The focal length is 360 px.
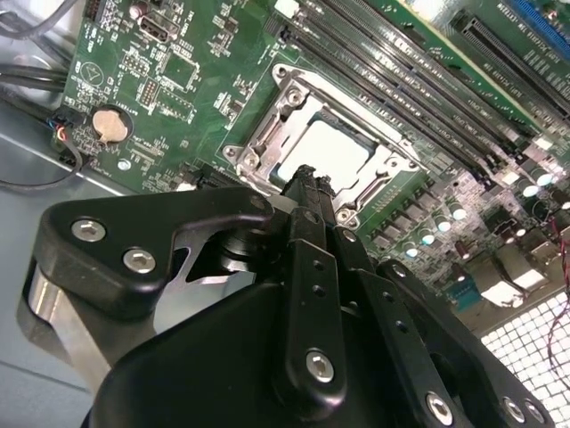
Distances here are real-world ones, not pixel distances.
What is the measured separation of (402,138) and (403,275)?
0.11m

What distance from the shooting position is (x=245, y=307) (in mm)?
77

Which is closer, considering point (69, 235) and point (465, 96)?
point (69, 235)

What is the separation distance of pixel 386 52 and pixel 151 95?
4.98 inches

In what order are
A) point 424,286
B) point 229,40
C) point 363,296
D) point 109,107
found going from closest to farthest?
1. point 363,296
2. point 424,286
3. point 229,40
4. point 109,107

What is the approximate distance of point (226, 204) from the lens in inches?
3.99

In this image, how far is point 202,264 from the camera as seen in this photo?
10.6 centimetres

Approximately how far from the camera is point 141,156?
0.22 meters

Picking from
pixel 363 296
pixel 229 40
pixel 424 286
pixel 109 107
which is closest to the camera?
pixel 363 296

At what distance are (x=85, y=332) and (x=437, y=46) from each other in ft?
0.54

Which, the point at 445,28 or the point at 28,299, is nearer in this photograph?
the point at 28,299

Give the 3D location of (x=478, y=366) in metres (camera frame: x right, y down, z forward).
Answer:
(0.048, 0.038, 0.085)

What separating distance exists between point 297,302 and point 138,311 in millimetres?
32

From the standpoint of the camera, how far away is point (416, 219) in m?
0.23

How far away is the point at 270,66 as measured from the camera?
0.18 meters

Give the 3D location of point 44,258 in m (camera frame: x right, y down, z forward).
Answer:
(-0.046, 0.009, 0.067)

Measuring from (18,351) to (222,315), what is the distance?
122 millimetres

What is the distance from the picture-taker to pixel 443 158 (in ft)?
0.68

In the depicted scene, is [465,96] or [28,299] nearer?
[28,299]

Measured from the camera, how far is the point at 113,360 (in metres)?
0.06

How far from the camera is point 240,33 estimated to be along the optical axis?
0.570 ft

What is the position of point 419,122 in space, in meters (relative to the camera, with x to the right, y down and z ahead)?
(0.074, -0.049, 0.192)

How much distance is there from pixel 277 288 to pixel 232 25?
0.462ft
